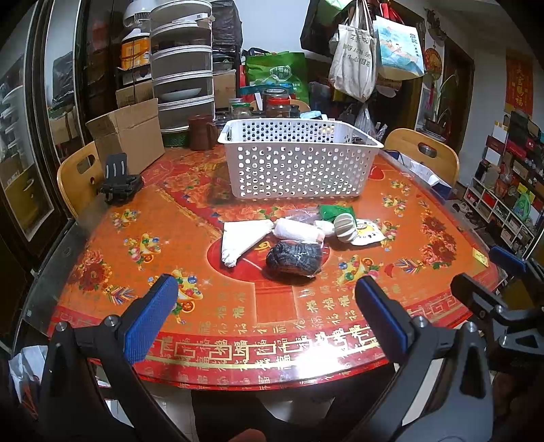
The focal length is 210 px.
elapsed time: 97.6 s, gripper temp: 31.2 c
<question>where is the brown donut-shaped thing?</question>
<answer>it's on the table with the floral pattern, in front of the white basket.</answer>
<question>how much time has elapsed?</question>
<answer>97.6 s have elapsed.</answer>
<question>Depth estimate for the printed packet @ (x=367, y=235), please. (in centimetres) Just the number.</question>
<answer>31.0</answer>
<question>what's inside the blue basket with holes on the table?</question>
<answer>the basket with holes on the table is actually white, not blue, and what's inside it can't be made out.</answer>
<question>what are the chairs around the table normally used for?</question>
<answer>sitting on</answer>
